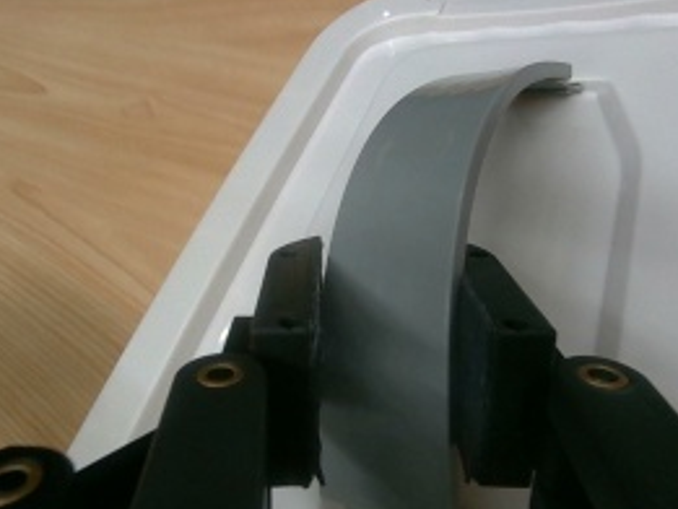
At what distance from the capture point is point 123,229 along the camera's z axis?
0.23 metres

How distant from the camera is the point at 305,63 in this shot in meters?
0.22

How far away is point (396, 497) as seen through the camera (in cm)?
8.1

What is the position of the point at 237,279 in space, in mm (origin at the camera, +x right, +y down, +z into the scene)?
(-33, 8, 184)

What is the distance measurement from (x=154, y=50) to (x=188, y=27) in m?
0.02

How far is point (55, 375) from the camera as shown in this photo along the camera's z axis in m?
0.20

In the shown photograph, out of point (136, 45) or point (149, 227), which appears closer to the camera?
point (149, 227)

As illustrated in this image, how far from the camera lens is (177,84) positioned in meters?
0.26

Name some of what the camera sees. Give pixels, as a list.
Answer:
- grey handle (414, 248)

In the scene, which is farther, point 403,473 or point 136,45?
point 136,45

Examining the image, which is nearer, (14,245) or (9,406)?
(9,406)

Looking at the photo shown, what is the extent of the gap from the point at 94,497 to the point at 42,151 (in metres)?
0.25

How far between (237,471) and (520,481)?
42mm

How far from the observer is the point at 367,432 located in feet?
0.27

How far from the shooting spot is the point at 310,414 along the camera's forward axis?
76 mm

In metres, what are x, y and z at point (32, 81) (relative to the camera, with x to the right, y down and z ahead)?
(-0.168, -0.095, 0.303)

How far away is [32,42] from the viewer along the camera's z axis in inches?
12.82

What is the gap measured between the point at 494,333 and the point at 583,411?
0.01 meters
